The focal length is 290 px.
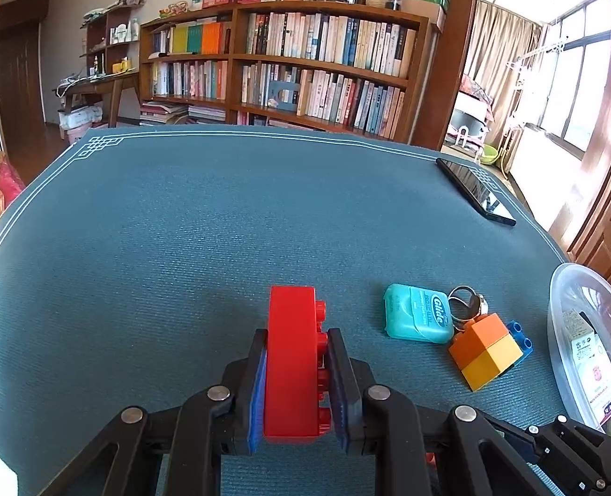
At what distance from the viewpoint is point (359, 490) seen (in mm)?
103

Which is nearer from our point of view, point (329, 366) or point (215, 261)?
point (329, 366)

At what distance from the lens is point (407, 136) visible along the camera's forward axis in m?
1.06

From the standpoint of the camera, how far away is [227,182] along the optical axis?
29.1cm

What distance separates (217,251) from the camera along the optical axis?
21.1cm

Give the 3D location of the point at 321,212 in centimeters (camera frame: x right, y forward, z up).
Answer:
(1.5, 26.9, 3.3)

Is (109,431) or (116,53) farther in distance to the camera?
(116,53)

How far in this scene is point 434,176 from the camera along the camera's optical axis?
0.40 m

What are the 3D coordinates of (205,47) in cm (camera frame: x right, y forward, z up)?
(-51.0, 118.7, 107.3)

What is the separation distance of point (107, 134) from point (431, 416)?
54.4 cm

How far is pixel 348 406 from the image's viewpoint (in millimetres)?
72

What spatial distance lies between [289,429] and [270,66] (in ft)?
4.41

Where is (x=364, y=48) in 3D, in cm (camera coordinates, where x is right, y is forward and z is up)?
(22.9, 88.9, 76.2)

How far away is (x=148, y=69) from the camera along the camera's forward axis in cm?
136.3

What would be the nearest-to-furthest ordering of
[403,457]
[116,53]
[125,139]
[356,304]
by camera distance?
[403,457] < [356,304] < [125,139] < [116,53]

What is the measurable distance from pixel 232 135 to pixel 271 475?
0.41 metres

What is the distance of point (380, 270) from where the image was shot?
8.70 inches

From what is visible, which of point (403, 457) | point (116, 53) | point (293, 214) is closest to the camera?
point (403, 457)

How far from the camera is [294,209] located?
267 mm

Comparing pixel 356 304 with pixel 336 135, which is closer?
pixel 356 304

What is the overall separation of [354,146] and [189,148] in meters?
0.24

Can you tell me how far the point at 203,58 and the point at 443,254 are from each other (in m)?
1.51

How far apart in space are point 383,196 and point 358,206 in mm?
46
